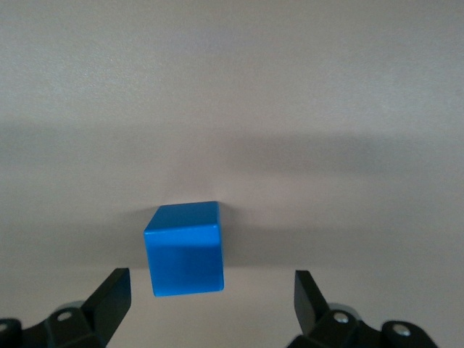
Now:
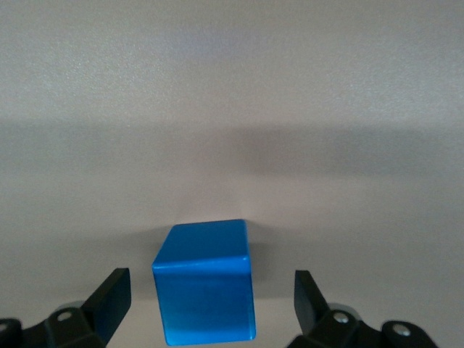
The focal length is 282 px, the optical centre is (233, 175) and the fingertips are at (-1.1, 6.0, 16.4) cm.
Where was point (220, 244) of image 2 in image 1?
[198, 218]
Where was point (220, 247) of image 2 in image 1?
[197, 219]
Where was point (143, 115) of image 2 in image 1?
[137, 116]
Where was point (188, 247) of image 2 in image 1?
[172, 220]
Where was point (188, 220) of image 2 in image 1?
[172, 201]
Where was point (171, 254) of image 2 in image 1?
[159, 224]
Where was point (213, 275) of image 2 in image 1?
[191, 239]
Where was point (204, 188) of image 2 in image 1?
[186, 176]
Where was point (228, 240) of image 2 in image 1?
[204, 215]
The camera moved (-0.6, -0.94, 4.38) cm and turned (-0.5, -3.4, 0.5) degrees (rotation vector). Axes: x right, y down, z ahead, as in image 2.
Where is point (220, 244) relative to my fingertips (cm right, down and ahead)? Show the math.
Same point in image 1: (198, 218)
Lens distortion: small
Corrected for the turn = (198, 218) rotated by (0.5, 3.4, -0.5) degrees = (215, 215)
Shift in y = 215 - 244 = -29 px
Pixels from centre = 215 - 175 = 40 px
Depth = (focal length · move down - pixels from centre · move ahead) / shift = (282 · (-0.94) - 40 · 4.38) / (-29) = (-265.08 - 175.2) / (-29) = -440.28 / (-29) = 15.2 cm
Right of the camera = (x - centre x) · depth / focal length = (220 - 233) · 15.2 / 282 = -0.7 cm
Down from the camera = (y - centre y) · depth / focal length = (244 - 175) · 15.2 / 282 = 3.7 cm
From the fingertips = (right, down, depth) - fingertips = (-0.7, 3.7, 15.2) - (-1.1, 6.0, 16.4) = (0.4, -2.3, -1.2) cm
Between the fingers? no
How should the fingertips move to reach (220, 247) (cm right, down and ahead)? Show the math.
Same point in image 1: (197, 219)
Lens distortion: small
Corrected for the turn = (197, 219) rotated by (0.5, 3.4, -0.5) degrees = (214, 216)
Shift in y = 216 - 247 = -31 px
Pixels from centre = 216 - 175 = 41 px
Depth = (focal length · move down - pixels from centre · move ahead) / shift = (282 · (-0.94) - 41 · 4.38) / (-31) = (-265.08 - 179.58) / (-31) = -444.66 / (-31) = 14.3 cm
Right of the camera = (x - centre x) · depth / focal length = (220 - 233) · 14.3 / 282 = -0.7 cm
Down from the camera = (y - centre y) · depth / focal length = (247 - 175) · 14.3 / 282 = 3.7 cm
From the fingertips = (right, down, depth) - fingertips = (-0.7, 3.7, 14.3) - (-1.1, 6.0, 16.4) = (0.4, -2.3, -2.1) cm
Between the fingers? no
